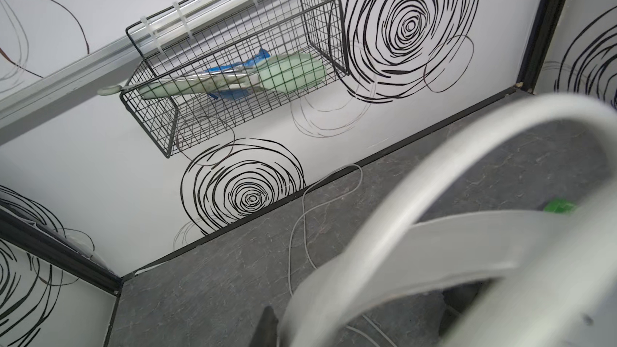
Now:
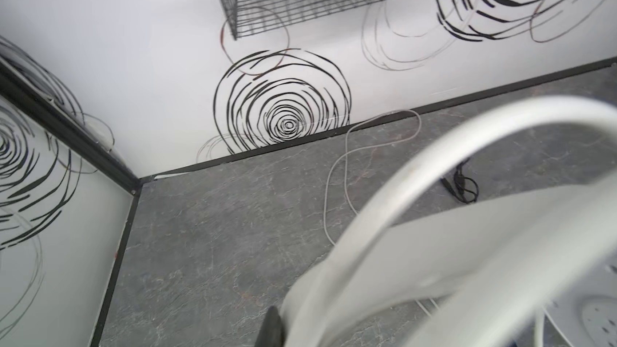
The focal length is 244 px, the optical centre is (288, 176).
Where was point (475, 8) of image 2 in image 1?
[376, 81]
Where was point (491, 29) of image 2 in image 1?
[395, 91]
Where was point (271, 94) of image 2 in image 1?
[230, 176]
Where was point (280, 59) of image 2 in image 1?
[231, 148]
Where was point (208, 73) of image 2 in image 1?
[171, 172]
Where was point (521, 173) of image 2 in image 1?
[450, 202]
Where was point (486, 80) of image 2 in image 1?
[409, 127]
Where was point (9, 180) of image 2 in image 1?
out of view
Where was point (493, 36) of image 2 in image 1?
[399, 95]
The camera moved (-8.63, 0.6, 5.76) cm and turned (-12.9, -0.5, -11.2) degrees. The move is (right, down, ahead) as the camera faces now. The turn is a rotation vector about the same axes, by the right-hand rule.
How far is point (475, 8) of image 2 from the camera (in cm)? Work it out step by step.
Same point in image 1: (376, 81)
Lens distortion: small, but non-square pixels can throw off triangulation
Depth ≈ 43.4 cm
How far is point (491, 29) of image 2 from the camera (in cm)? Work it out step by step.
Same point in image 1: (395, 91)
Lens distortion: small, but non-square pixels can throw off triangulation
Depth ≈ 46.1 cm
